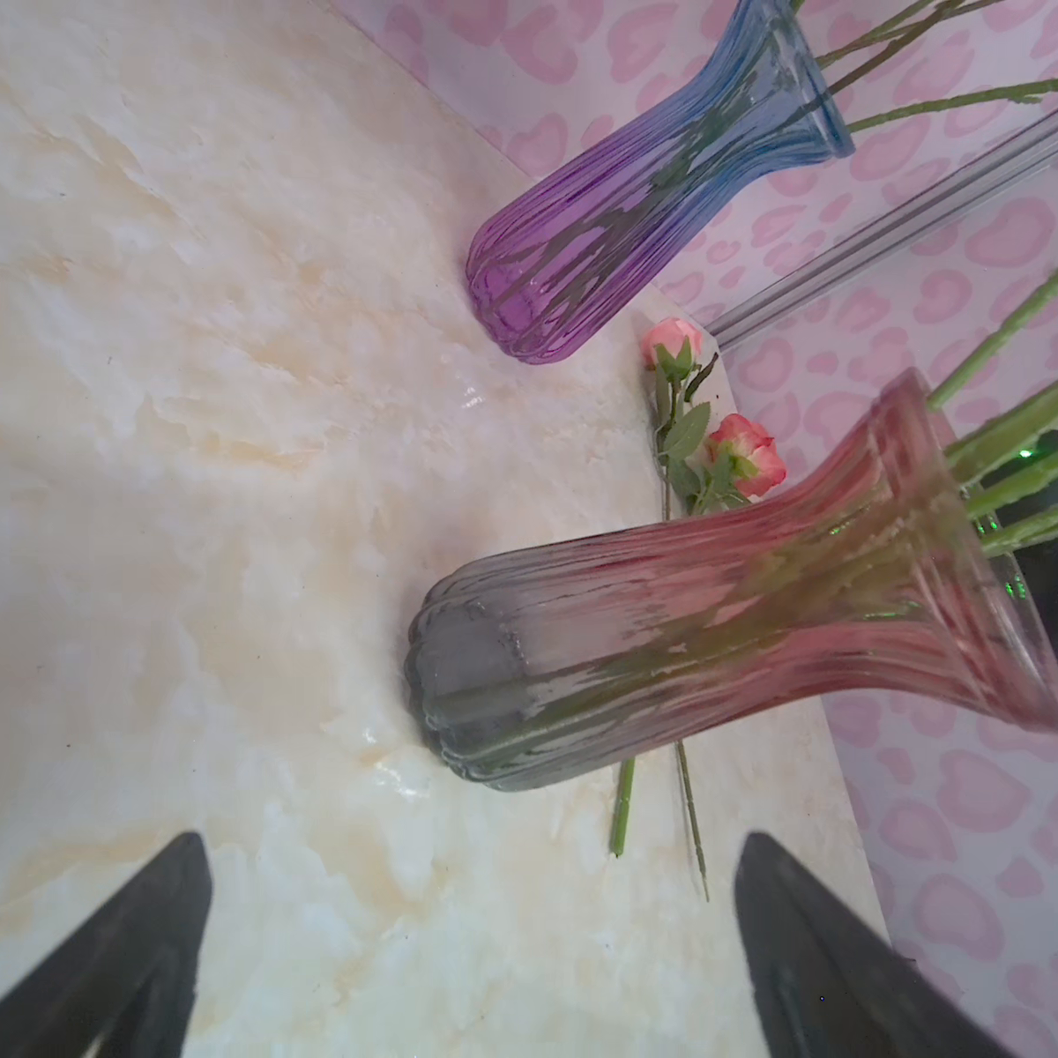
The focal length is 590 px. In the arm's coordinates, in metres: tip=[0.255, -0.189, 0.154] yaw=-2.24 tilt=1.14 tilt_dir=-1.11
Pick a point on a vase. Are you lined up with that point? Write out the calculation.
Vase: pixel (592, 648)
Spot straight below the gripper: (142, 875)
Error right in the image ≈ 0.109 m
Error up in the image ≈ 0.068 m
Image right, in the arm's axes = (cos(yaw), sin(yaw)) = (cos(-2.24), sin(-2.24)) = (-0.620, -0.784)
Image up, in the arm's axes = (-sin(yaw), cos(yaw)) = (0.784, -0.620)
Move = error right * image right + error up * image up = 0.109 * (-0.620, -0.784) + 0.068 * (0.784, -0.620) = (-0.014, -0.128) m
Goal = tip + move = (0.255, -0.189) + (-0.014, -0.128) = (0.241, -0.317) m
Distance to move = sqrt((-0.014)^2 + (-0.128)^2) = 0.129 m
Lined up (within 0.02 m)? 0.129 >= 0.02, so no
